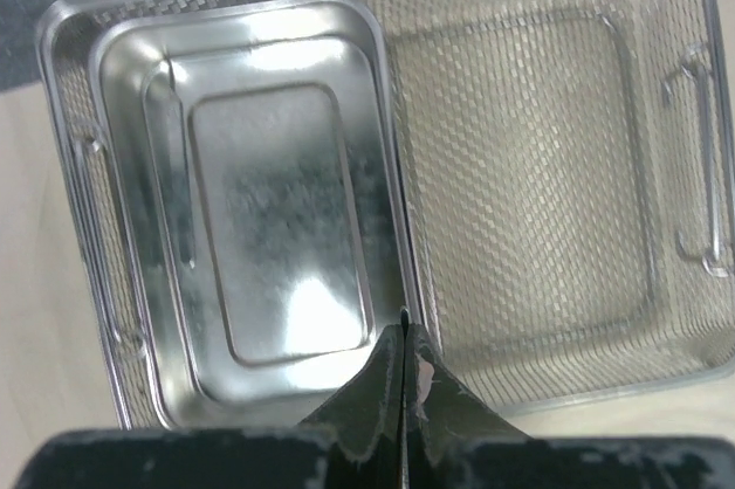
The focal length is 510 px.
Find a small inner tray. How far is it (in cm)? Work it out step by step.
Pixel: (240, 89)
Edge pixels: (127, 229), (390, 192)
Size in the image = sqrt((390 - 127)**2 + (229 - 192)**2) = 266 px
Actual size ~ 16.3 cm
Distance = focal length * actual size / size in the image = 510 * 16.3 / 266 = 31.3 cm
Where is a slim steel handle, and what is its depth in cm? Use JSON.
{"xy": [691, 69], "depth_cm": 33.5}
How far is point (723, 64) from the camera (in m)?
0.31
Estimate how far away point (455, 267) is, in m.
0.34
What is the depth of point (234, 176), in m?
0.32
